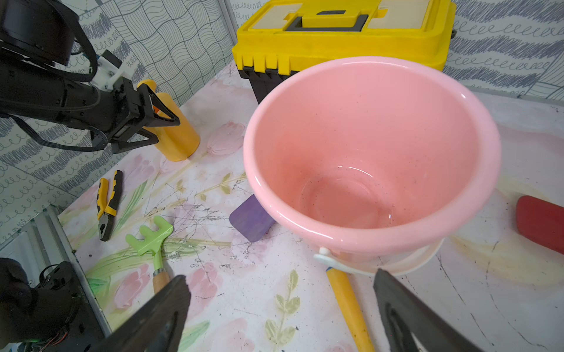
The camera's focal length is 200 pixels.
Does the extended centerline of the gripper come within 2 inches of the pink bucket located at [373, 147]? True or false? false
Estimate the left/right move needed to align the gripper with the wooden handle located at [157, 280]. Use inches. 7.7 left
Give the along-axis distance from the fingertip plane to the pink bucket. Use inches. 8.8
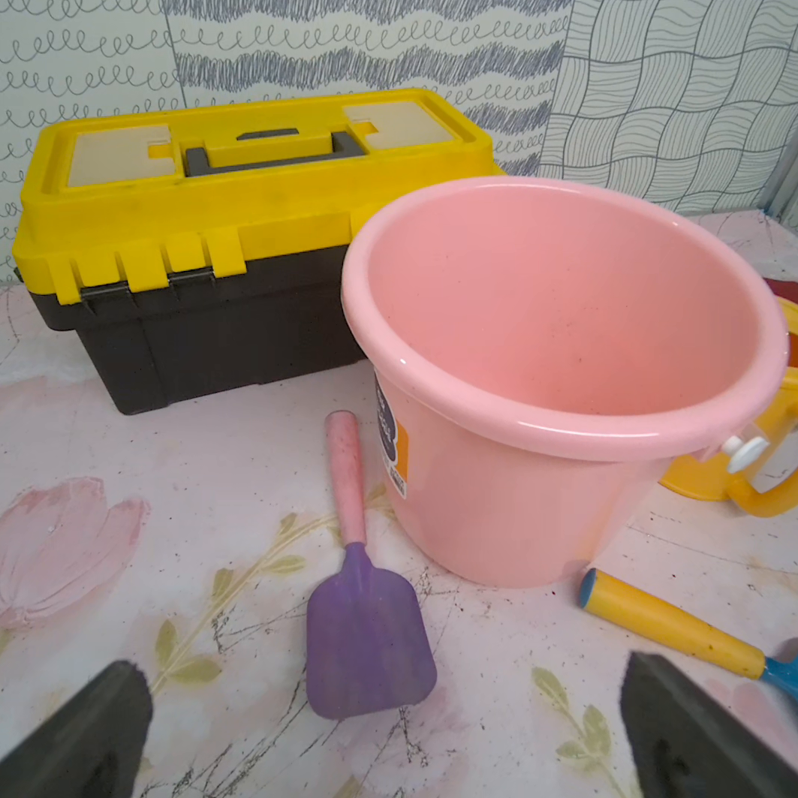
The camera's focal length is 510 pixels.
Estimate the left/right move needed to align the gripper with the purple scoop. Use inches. 0.4 left
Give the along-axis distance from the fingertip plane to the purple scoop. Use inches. 5.8
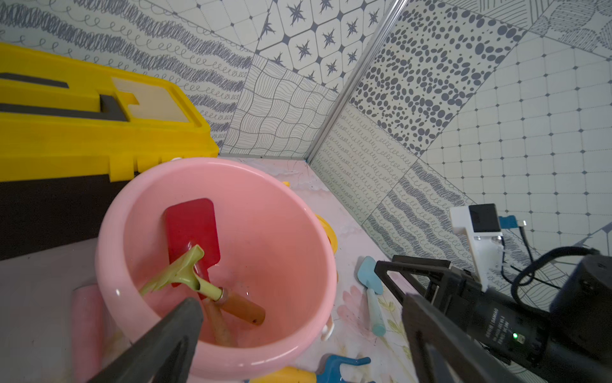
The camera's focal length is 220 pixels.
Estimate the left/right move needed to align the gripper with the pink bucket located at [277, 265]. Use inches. 1.4 left
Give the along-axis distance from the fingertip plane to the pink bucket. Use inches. 6.9
